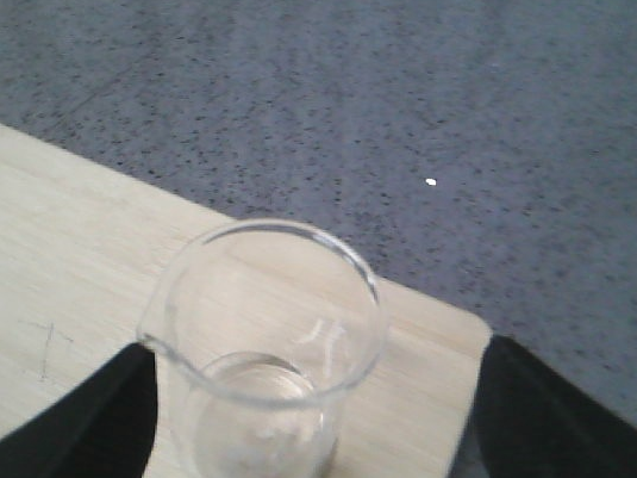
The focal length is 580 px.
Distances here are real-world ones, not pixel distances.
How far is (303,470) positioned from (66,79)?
0.246 metres

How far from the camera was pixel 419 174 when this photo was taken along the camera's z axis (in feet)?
0.879

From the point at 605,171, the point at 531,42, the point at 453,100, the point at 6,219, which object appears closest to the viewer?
the point at 6,219

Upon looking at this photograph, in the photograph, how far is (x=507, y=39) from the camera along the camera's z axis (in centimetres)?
35.0

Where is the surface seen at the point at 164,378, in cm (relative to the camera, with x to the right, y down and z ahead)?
(-4.6, 4.2, 17.8)

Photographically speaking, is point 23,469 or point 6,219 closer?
point 23,469

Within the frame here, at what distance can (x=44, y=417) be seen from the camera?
8.6 cm

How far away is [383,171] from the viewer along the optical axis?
269 mm

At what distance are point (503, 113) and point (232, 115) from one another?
140 millimetres

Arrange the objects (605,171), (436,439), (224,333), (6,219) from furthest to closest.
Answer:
(605,171) → (6,219) → (224,333) → (436,439)

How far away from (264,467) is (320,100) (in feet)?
0.658

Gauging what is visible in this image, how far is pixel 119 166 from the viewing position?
0.871 ft

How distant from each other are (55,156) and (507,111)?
0.218 meters

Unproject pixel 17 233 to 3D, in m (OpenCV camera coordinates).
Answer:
(-0.109, -0.002, 0.214)

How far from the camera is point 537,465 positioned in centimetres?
9.4

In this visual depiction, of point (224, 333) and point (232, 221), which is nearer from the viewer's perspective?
point (224, 333)

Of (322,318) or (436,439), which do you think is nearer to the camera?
(436,439)

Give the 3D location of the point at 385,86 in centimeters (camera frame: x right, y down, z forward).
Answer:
(3.6, -8.3, 31.5)

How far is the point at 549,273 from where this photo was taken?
0.232 m

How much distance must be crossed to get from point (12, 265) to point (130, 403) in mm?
130

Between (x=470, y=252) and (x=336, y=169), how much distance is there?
0.073 metres

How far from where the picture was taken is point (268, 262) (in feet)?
0.682

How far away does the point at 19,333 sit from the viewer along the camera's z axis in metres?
0.187
